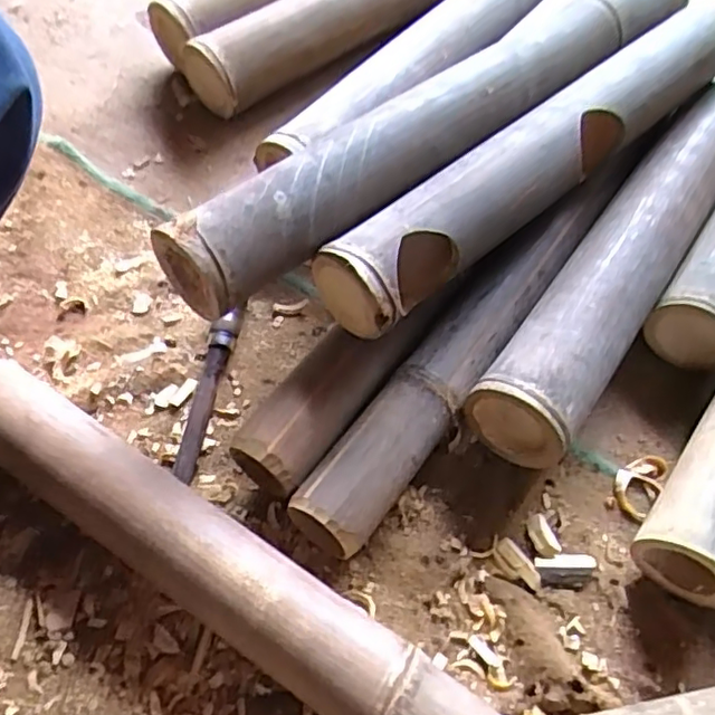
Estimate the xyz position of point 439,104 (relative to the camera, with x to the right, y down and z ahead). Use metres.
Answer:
(0.064, -0.197, 0.529)

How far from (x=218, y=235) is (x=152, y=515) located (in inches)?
7.25

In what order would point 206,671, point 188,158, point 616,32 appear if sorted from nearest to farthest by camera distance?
point 206,671 → point 616,32 → point 188,158

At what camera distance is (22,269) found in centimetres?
59.3

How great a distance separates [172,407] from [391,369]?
0.581 feet

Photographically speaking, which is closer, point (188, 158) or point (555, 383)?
point (555, 383)

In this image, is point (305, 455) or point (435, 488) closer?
point (305, 455)

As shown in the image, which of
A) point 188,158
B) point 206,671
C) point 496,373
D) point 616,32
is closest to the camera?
point 206,671

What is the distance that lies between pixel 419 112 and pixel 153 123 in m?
0.323

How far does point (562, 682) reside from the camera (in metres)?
0.438

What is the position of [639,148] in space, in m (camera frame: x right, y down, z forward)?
(0.258, -0.191, 0.618)

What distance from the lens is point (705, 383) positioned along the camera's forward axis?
56.8 cm

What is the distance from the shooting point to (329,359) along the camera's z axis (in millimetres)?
508

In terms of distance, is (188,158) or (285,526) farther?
(188,158)

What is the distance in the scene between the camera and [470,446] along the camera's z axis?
0.537 meters

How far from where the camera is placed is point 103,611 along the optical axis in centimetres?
46.1

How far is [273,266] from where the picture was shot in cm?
46.5

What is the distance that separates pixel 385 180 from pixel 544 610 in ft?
1.089

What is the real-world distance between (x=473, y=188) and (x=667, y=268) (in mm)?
182

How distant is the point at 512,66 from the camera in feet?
1.865

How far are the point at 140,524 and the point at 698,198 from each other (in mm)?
522

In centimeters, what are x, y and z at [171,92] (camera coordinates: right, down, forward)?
(-19.8, -28.3, 73.0)

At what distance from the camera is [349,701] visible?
0.383 m
